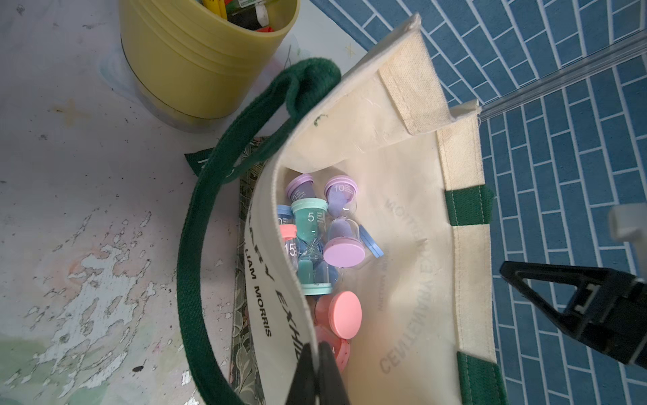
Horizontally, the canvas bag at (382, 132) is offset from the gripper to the right.
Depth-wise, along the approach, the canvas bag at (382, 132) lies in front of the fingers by 13 centimetres.
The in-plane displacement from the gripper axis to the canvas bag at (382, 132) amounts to 5 centimetres right and 6 centimetres up.
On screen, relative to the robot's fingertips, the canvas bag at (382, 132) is higher.
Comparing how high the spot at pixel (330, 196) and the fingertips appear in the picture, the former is higher.
